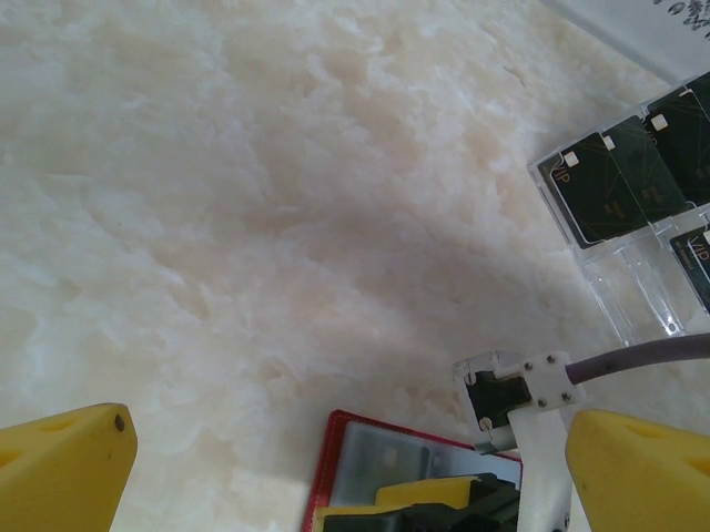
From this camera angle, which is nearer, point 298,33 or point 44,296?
point 44,296

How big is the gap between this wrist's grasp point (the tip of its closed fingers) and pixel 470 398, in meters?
0.10

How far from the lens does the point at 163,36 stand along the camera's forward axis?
29.6cm

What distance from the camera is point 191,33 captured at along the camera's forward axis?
304 mm

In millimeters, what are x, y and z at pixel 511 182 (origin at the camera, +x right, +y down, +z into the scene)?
(142, -76, 377)

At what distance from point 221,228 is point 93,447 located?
0.21 metres

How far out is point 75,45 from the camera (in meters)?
0.27

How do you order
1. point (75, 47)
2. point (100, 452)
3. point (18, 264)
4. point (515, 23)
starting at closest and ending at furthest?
point (100, 452) < point (18, 264) < point (75, 47) < point (515, 23)

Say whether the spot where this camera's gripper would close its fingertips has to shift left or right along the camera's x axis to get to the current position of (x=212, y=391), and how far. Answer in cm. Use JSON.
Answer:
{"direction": "left", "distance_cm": 7.9}

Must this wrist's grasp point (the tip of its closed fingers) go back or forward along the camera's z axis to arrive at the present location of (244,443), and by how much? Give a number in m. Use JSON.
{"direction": "forward", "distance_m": 0.156}

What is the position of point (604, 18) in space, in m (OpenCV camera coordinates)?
(0.289, -0.283, 0.486)

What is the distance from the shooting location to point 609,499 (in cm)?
8.2

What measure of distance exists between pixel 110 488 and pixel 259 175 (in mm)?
236

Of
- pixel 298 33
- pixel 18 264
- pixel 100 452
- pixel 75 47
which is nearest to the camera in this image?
pixel 100 452

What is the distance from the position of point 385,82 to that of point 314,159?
0.329 feet

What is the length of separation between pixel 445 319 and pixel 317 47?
23.2 cm

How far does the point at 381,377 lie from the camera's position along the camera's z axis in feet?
0.95

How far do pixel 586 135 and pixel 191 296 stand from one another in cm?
33.6

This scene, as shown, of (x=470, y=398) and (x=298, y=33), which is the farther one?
(x=298, y=33)

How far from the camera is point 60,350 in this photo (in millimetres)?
230

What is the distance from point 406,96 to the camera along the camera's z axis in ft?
1.18

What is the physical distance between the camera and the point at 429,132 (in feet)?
1.17

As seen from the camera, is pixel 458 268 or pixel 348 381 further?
pixel 458 268

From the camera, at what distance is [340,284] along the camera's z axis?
296 millimetres

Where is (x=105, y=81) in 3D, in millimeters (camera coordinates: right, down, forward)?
(-154, -120, 275)

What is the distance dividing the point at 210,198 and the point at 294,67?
0.13 meters

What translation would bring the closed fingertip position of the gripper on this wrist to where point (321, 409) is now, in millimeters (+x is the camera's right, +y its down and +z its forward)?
(-17, 52, 176)
